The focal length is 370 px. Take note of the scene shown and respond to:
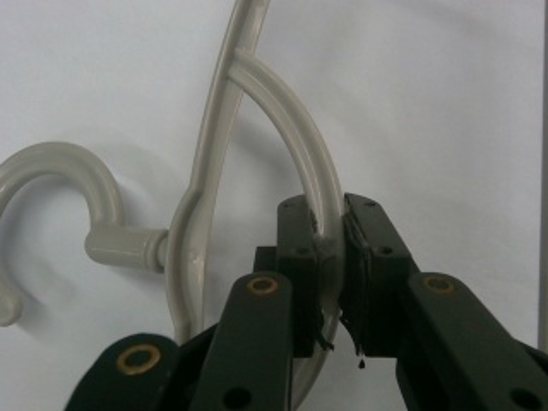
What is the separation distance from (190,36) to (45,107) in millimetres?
66

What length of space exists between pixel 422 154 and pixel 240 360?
0.105 metres

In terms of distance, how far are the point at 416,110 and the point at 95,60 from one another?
0.131 metres

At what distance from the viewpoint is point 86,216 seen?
0.473 ft

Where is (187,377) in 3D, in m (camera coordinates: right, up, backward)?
(-0.014, -0.028, -0.061)

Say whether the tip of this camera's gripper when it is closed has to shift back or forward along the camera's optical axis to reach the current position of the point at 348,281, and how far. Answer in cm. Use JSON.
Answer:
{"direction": "back", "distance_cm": 2.7}

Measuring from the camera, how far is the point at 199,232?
9.8 centimetres

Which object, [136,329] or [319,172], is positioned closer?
[319,172]

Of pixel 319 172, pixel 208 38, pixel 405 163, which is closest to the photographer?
pixel 319 172

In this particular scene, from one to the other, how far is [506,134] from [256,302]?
4.51 inches

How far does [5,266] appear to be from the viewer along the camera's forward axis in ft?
0.475

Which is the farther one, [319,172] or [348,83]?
[348,83]

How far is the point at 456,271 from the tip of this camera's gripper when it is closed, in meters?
0.050

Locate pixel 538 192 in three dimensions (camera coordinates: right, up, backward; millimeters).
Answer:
(92, 4, -123)

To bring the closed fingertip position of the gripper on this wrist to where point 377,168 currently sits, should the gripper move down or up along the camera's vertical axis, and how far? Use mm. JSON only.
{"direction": "up", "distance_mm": 20}

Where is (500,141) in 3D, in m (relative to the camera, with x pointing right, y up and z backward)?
(0.081, 0.023, -0.128)

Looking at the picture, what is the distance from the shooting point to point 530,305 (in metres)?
0.117

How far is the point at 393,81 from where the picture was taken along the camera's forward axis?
138mm

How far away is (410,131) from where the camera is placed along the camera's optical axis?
5.24 inches

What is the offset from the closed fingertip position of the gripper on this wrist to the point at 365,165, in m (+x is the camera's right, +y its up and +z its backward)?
(0.018, 0.021, -0.021)

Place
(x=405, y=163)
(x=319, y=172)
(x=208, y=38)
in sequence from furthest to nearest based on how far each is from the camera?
(x=208, y=38), (x=405, y=163), (x=319, y=172)

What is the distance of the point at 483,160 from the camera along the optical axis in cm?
12.8

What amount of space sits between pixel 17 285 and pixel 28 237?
1.8 cm

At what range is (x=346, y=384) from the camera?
12.1cm

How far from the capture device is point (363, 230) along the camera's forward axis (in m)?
0.082

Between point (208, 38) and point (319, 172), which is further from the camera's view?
point (208, 38)

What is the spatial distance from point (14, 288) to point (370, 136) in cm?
14.2
